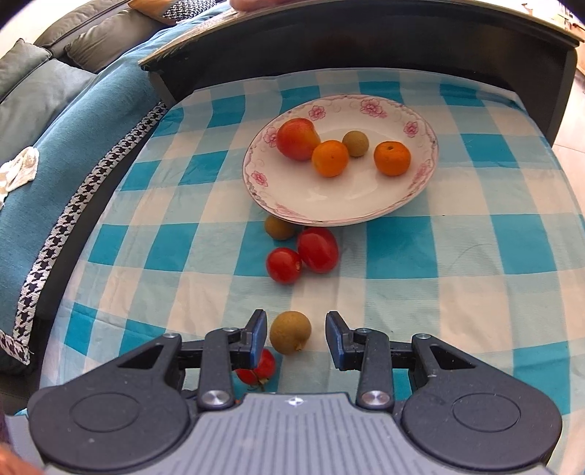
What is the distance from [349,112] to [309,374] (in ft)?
0.874

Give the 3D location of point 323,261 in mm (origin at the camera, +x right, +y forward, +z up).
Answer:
(21, 198, -6)

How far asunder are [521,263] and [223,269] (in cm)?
25.4

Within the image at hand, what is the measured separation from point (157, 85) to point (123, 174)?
0.524ft

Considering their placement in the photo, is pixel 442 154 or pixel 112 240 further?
pixel 112 240

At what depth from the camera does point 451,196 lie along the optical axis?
0.682 feet

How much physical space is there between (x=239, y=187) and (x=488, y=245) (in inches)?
9.72

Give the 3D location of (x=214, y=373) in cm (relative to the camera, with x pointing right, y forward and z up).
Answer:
(-2.2, 6.7, -3.2)

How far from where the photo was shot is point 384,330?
0.175 meters

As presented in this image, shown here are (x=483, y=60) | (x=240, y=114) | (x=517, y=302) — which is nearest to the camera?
(x=517, y=302)

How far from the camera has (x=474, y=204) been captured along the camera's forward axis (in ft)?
0.645

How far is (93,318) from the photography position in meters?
0.243

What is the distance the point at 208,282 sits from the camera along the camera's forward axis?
233 mm

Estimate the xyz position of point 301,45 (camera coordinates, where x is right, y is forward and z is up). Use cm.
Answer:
(0.9, 27.5, 26.9)

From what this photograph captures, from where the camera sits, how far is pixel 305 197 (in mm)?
243

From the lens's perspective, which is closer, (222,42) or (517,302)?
(517,302)

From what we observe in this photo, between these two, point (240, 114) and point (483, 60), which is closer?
point (483, 60)

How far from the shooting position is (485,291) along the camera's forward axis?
0.162m

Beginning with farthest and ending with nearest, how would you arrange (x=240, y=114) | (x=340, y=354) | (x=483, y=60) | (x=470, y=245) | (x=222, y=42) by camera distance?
(x=240, y=114), (x=222, y=42), (x=483, y=60), (x=470, y=245), (x=340, y=354)

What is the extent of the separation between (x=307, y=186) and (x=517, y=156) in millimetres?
231

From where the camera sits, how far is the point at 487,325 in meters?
0.151

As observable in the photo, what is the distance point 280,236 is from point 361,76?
24.9cm

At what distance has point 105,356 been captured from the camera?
219 mm
